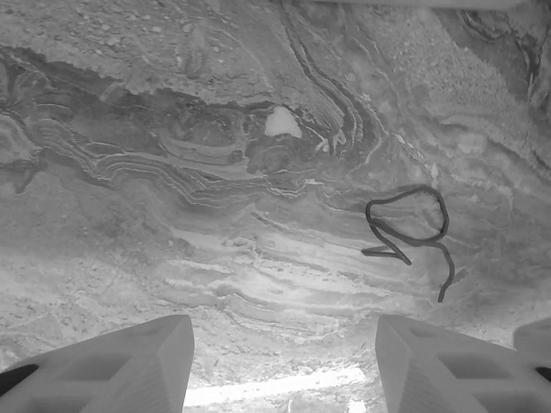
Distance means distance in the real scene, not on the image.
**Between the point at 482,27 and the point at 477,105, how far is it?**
~5.7 cm

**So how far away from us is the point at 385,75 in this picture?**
Somewhere near 21.1 cm.

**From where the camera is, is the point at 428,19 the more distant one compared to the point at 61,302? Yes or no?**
yes

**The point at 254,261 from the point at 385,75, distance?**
Roughly 14.0 cm in a straight line.

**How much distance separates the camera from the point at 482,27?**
It's about 23.3 cm away.

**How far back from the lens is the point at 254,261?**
Looks like 18.5 cm.

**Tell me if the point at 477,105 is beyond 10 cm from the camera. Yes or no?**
yes

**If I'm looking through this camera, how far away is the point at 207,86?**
Roughly 18.2 cm from the viewpoint.

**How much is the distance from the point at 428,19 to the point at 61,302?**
27.1 cm

